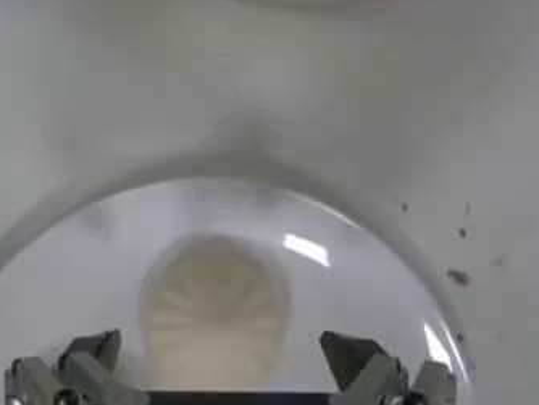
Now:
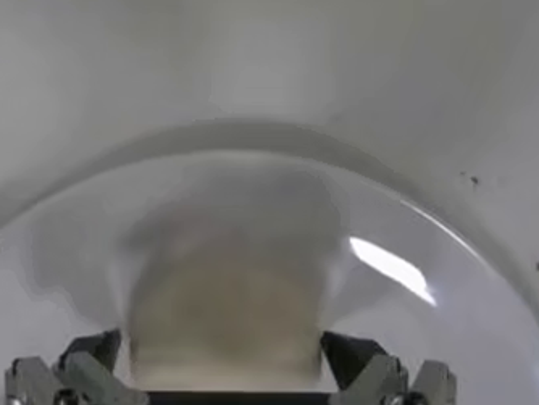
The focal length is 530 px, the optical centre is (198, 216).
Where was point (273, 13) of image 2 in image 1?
[252, 74]
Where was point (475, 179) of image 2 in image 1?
[404, 206]
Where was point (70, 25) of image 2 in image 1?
[96, 78]
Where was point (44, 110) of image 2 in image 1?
[74, 143]
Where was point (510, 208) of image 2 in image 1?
[430, 229]
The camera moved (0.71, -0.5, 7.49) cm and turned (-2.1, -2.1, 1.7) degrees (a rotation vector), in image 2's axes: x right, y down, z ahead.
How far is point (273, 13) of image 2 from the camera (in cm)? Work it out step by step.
In image 1: (252, 74)
Lens distortion: small
Without the rotation = (252, 74) rotated by (2.1, 2.1, -1.7) degrees = (268, 50)
Disparity in y = 50 - 13 = 37 px
Pixels from centre = 50 - 216 = -166 px
Depth = (focal length × move down - pixels from centre × move ahead) / disparity = (530 × (-0.5) - (-166) × 7.49) / 37 = (-265 - (-1243.34)) / 37 = 978.34 / 37 = 26.4 cm
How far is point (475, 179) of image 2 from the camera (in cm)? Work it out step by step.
In image 1: (404, 206)
Lens distortion: small
Without the rotation = (404, 206) rotated by (2.1, 2.1, -1.7) degrees = (426, 180)
Disparity in x = 426 - 475 = -49 px
Pixels from centre = 426 - 198 = 228 px
Depth = (focal length × move right - pixels from centre × move ahead) / disparity = (530 × 0.71 - 228 × 7.49) / (-49) = (376.3 - 1707.72) / (-49) = -1331.42 / (-49) = 27.2 cm
